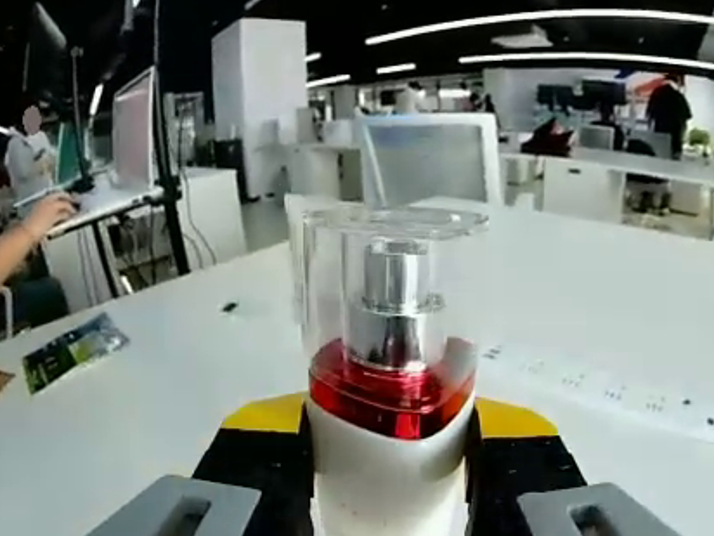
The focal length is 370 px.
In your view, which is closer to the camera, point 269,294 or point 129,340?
point 129,340

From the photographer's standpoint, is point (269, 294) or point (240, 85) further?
point (240, 85)

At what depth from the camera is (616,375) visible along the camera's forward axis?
270mm

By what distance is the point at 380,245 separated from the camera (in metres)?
0.079

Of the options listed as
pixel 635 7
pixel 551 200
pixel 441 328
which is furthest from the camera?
pixel 635 7

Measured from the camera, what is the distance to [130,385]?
311 mm

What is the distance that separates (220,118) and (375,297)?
514.1cm

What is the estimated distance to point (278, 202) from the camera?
431.9 centimetres

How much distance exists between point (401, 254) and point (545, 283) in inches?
18.05

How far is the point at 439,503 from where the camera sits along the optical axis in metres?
0.090

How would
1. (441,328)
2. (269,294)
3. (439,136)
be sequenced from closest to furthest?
(441,328), (269,294), (439,136)

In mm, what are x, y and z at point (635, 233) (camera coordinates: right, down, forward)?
(585, -60, 612)

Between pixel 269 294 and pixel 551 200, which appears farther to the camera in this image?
pixel 551 200

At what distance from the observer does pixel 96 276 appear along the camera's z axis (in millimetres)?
1487

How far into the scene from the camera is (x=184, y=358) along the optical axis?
14.20 inches

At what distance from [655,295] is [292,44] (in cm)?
503.9

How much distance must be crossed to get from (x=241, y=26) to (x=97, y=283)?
3.851m

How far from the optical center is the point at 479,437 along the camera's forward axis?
3.28 inches

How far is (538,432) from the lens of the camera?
3.14 inches

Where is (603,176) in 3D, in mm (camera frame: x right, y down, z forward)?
(1387, -492, 1680)

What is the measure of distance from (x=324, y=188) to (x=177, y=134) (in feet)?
8.411

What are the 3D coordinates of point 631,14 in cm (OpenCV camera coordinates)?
(327.1, -298.1, 266.1)

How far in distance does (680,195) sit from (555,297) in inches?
154.40
